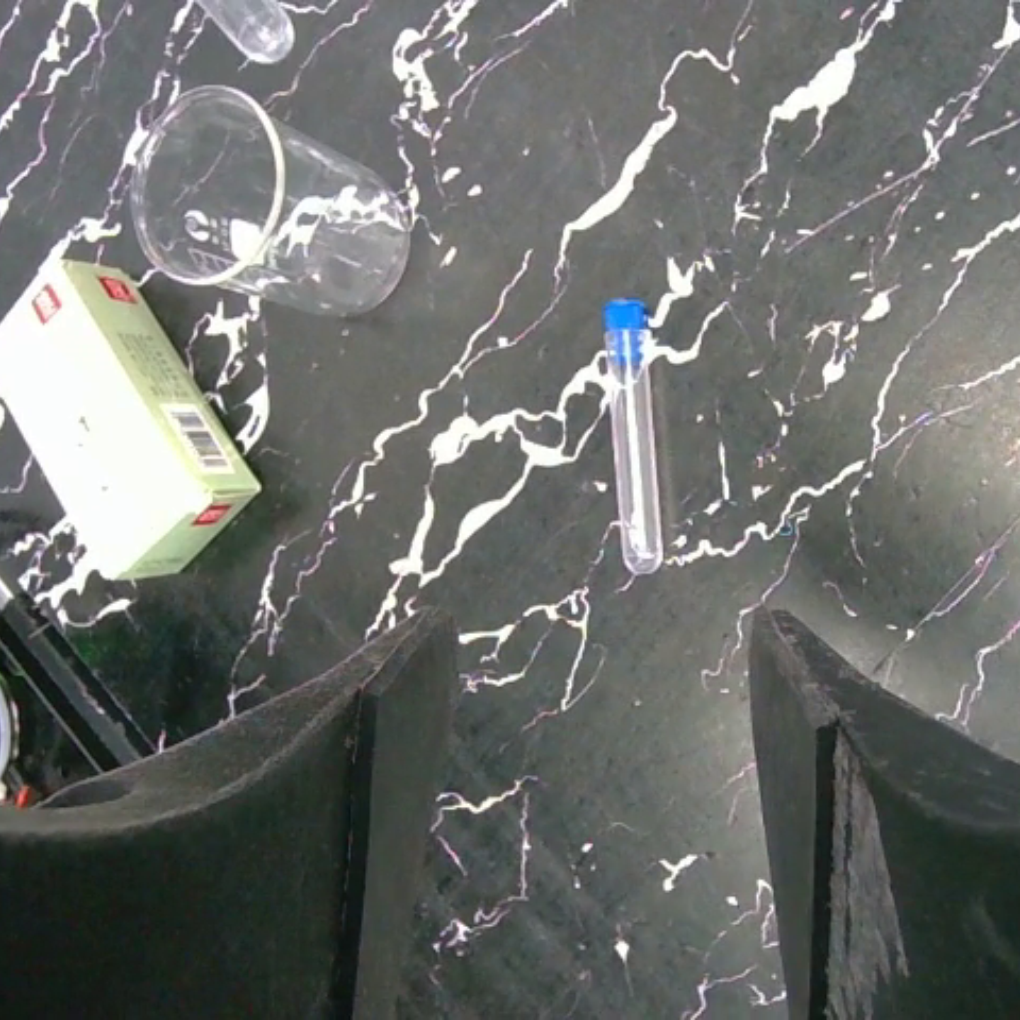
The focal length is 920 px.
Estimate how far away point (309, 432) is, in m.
0.342
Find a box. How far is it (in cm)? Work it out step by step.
Location: (139, 462)
Opposite edges: (28, 287), (193, 555)
Span in pixels = √((193 - 28)² + (555 - 287)²) = 315 px
Real span ≈ 11.7 cm
Distance from the camera = focal length · real span / span in pixels = 920 · 11.7 / 315 = 34.2 cm
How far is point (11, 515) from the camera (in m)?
0.399
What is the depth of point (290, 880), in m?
0.078
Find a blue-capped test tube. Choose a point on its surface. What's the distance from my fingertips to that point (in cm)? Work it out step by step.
Where the fingertips would meet: pixel (596, 628), depth ≈ 14.9 cm
Blue-capped test tube: pixel (627, 317), depth ≈ 28.7 cm
Ahead = object depth - fingertip depth = 28.7 - 14.9 = 13.8 cm
Right of the fingertips ≈ 0.2 cm
Down from the fingertips ≈ -8.0 cm
Total distance = √(ahead² + right² + down²) = √(13.8² + 0.2² + (-8.0)²) = 16.0 cm
